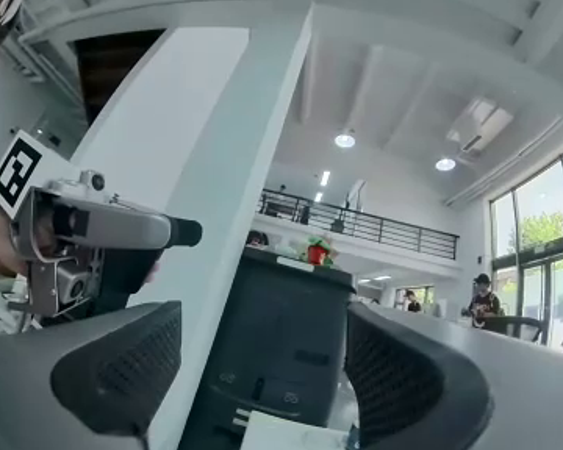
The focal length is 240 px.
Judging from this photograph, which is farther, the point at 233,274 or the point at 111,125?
the point at 111,125

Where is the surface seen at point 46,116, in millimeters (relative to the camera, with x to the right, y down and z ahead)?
(-3356, -1446, 2190)

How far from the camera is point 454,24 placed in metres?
0.964

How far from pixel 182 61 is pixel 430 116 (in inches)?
250.47

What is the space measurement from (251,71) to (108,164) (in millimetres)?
898

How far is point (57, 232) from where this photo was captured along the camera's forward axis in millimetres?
142

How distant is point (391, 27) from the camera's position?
1.011m

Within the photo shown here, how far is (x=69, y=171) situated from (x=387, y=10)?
5.325ft

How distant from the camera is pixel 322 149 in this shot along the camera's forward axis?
23.402ft

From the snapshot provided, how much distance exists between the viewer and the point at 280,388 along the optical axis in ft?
2.509

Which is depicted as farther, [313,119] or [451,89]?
[313,119]

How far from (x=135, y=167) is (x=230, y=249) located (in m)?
0.880

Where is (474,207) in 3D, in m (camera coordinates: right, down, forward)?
(5.771, -0.355, 6.110)

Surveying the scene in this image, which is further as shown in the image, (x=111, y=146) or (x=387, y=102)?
(x=387, y=102)

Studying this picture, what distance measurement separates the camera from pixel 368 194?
272.45 inches

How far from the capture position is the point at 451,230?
6673 mm

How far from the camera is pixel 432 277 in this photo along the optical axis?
6516mm

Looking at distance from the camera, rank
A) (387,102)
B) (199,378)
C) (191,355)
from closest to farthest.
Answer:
1. (191,355)
2. (199,378)
3. (387,102)

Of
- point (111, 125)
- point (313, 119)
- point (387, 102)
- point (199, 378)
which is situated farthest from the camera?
point (313, 119)

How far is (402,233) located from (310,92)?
4831 millimetres

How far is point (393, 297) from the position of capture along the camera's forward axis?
774.4cm

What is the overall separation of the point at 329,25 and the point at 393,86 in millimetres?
5079

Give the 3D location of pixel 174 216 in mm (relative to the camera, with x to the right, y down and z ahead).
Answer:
(-302, -19, 628)
